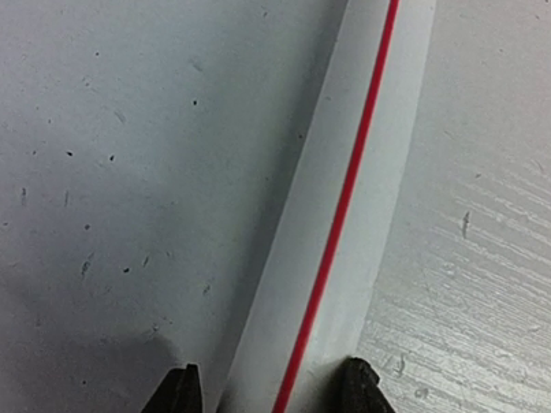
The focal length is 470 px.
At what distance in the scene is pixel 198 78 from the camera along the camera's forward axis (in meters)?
0.135

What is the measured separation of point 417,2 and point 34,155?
133 mm

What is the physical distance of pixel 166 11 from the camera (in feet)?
0.464

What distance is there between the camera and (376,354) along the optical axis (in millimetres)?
117

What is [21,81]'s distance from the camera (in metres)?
0.136

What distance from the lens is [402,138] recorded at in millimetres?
129

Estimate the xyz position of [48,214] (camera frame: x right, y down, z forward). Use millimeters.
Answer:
(-66, 4, 126)

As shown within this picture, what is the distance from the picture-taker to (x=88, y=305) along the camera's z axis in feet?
0.394

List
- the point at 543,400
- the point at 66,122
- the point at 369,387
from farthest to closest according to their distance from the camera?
the point at 66,122, the point at 543,400, the point at 369,387

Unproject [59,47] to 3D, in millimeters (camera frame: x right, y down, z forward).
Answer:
(-73, -52, 139)

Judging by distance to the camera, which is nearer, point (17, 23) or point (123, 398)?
point (123, 398)

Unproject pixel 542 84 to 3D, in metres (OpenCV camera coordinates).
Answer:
(0.089, -0.038, 0.134)

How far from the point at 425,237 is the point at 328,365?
0.142 feet

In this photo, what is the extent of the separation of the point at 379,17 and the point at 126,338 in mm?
122

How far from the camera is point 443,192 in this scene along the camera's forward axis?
126 millimetres

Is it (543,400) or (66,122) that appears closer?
(543,400)

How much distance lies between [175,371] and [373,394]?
0.040m

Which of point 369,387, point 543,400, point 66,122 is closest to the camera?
point 369,387

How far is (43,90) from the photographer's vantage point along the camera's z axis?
5.33 inches

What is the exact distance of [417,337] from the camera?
117 mm

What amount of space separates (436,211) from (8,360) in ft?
0.426

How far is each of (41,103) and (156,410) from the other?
10.4cm
